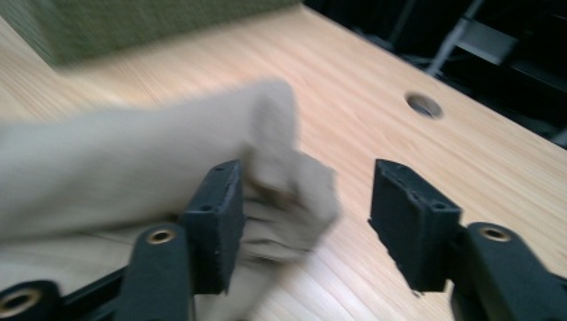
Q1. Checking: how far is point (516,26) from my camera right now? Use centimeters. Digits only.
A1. 152.8

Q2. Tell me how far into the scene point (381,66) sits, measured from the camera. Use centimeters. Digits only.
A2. 41.5

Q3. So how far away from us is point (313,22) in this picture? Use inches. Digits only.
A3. 18.4

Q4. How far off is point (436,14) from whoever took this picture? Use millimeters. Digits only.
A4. 1787

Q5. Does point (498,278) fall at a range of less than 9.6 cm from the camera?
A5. yes

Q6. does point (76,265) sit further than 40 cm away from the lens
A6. no

